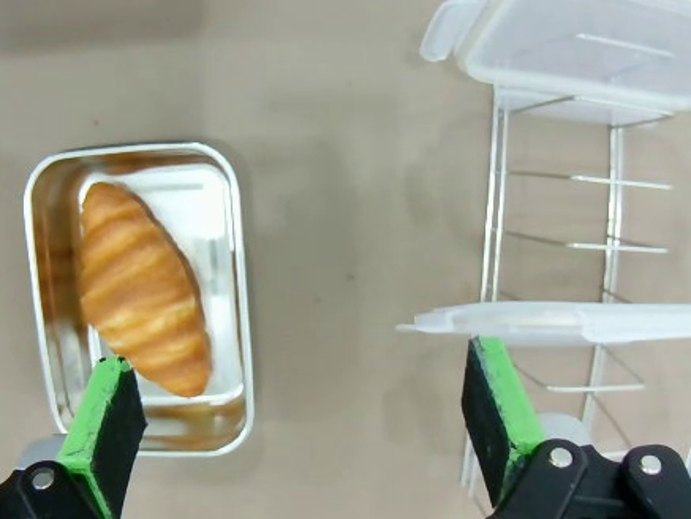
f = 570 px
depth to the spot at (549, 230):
37.6 cm
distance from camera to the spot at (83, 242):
32.5 cm
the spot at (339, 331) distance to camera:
37.7 cm
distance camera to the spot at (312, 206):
36.2 cm
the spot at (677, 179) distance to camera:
37.7 cm
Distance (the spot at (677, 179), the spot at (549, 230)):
11.5 cm
